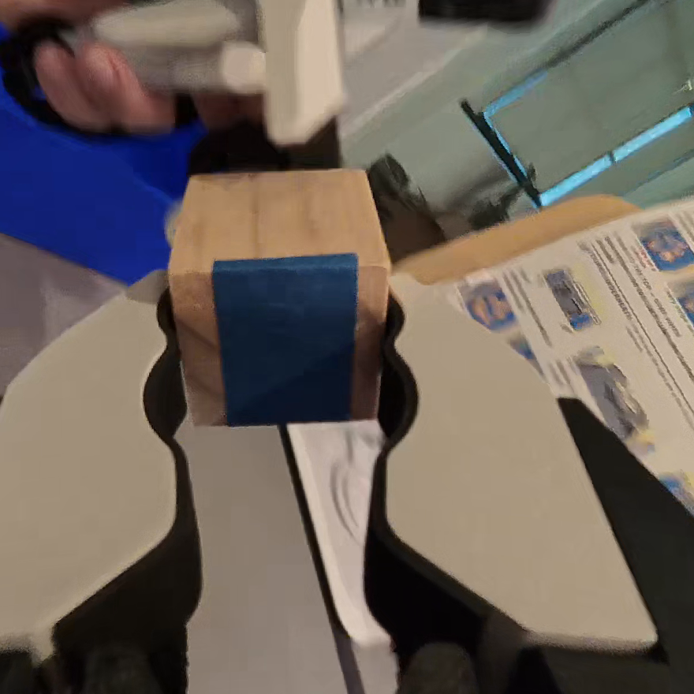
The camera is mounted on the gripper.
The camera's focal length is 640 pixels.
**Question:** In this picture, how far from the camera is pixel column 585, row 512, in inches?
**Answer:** 3.1 inches

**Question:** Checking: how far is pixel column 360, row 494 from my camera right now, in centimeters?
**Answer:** 62.1 centimeters

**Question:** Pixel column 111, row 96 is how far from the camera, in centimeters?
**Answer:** 19.0 centimeters

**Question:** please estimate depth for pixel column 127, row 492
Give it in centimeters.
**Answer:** 7.7 centimeters

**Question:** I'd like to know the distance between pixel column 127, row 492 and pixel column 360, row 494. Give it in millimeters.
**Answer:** 558 millimeters

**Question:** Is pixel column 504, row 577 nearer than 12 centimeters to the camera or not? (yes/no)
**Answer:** yes

